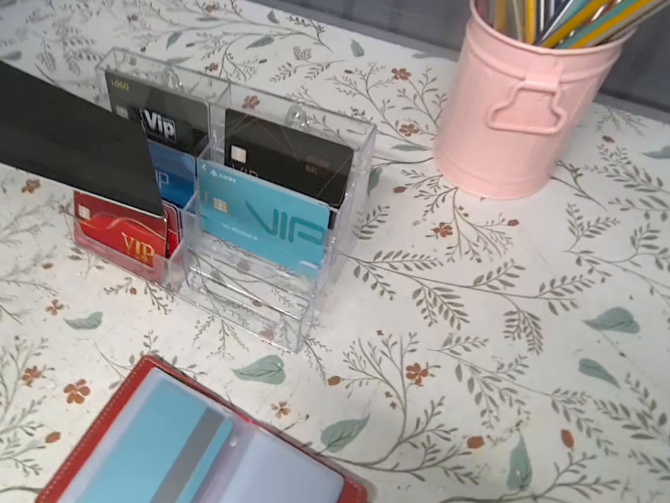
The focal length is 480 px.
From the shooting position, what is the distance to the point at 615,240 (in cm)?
38.1

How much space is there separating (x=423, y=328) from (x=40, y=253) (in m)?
0.289

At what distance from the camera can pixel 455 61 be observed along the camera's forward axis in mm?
503

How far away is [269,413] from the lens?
0.283 m

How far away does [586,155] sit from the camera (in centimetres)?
43.2

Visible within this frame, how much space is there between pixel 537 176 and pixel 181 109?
26.1 cm

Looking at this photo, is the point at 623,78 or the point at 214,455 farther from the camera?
the point at 623,78

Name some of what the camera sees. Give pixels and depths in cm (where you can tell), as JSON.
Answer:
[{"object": "black credit card", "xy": [45, 135], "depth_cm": 15.1}, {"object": "clear box", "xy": [252, 304]}, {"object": "teal VIP card", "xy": [262, 223], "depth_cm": 30.4}]

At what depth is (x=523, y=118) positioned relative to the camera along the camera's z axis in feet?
1.119

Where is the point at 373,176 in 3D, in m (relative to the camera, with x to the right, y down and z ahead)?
(0.027, -0.056, 0.407)

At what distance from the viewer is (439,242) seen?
370 mm

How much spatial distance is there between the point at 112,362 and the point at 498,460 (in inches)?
9.45

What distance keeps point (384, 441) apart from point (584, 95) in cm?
23.7

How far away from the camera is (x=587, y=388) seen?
312 mm

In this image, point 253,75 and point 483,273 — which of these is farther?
point 253,75

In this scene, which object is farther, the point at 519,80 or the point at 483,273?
the point at 483,273

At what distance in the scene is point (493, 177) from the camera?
0.384 m

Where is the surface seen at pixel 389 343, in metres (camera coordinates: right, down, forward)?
(0.032, 0.057, 0.319)
